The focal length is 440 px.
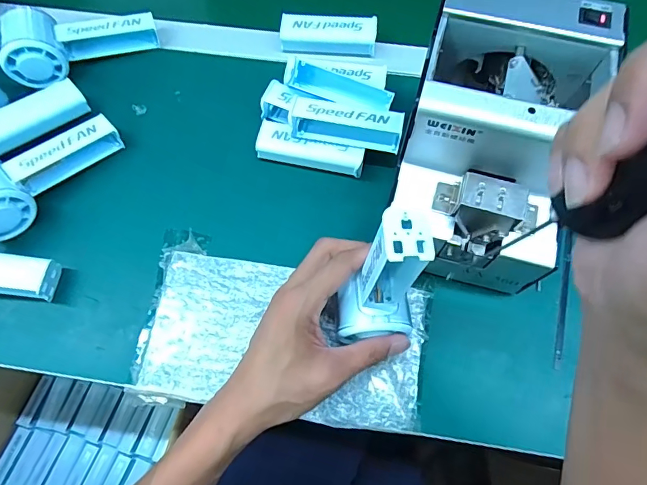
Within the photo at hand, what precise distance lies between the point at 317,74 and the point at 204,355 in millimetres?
285

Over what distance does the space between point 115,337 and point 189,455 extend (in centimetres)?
13.2

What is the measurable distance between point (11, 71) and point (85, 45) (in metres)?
0.075

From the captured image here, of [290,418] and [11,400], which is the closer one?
[290,418]

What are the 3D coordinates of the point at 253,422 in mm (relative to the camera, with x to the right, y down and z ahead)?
(-48, 122, 298)

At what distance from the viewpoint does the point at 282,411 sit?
0.300 meters

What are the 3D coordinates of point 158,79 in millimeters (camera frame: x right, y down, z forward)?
(-177, -176, 474)

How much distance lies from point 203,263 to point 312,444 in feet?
0.748

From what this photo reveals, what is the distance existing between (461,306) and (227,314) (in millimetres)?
200

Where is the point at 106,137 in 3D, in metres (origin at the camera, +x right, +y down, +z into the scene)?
(-0.210, -0.101, 0.426)

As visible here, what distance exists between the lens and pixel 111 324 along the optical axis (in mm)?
380

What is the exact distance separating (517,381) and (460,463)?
0.686 metres

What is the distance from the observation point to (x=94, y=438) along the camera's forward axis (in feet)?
2.718

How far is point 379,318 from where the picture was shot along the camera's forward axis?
1.041 feet

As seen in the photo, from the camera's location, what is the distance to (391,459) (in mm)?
511

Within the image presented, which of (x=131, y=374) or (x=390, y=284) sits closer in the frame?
(x=390, y=284)

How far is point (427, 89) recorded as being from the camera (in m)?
0.283

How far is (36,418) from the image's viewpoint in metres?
0.837

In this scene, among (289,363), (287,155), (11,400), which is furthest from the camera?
(11,400)

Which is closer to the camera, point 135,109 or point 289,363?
point 289,363

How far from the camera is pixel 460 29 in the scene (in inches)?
12.66

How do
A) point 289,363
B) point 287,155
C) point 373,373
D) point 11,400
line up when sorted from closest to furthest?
point 289,363 < point 373,373 < point 287,155 < point 11,400

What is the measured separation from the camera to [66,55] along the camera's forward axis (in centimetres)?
45.3
